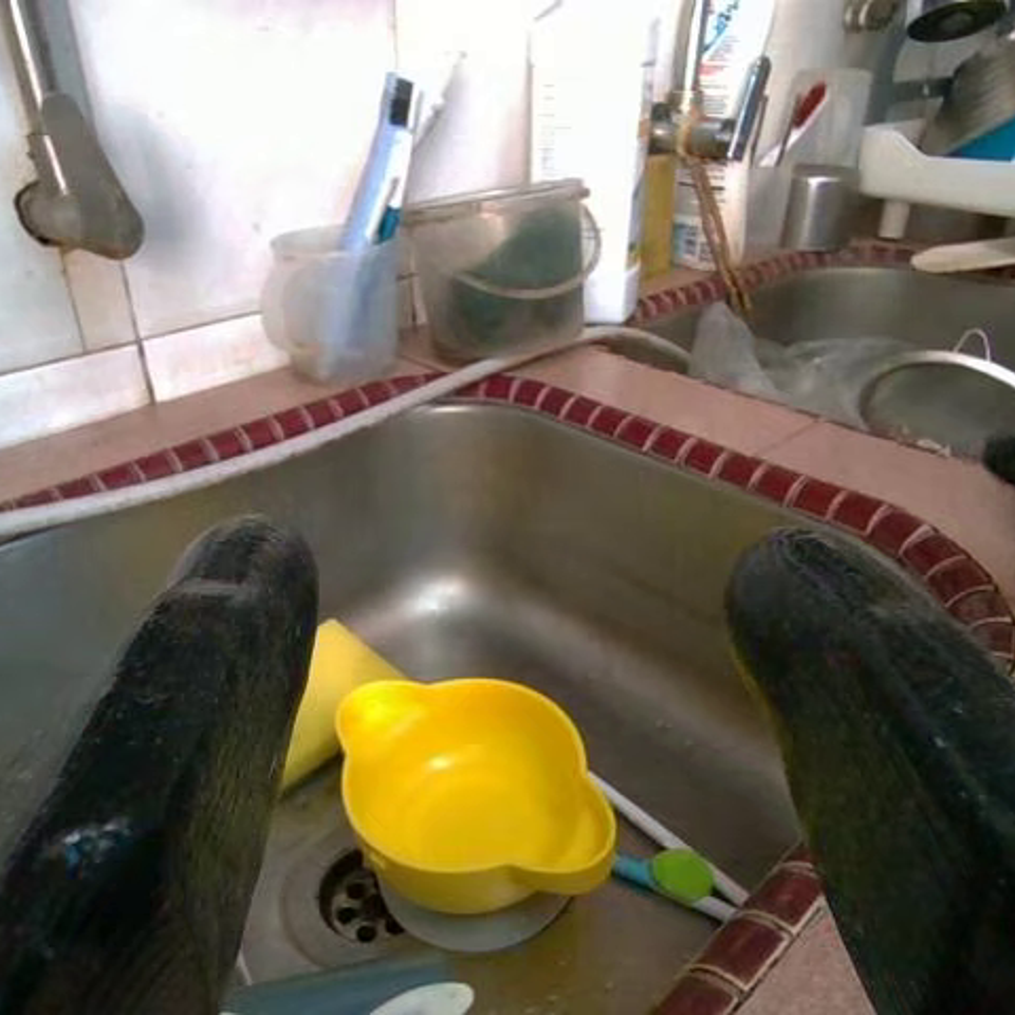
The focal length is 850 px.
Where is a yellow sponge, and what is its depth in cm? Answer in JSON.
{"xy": [343, 665], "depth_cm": 47.5}
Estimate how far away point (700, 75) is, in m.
0.660
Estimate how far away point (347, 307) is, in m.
0.480
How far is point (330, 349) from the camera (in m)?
0.488
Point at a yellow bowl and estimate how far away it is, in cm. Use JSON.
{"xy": [481, 813], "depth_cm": 39.4}
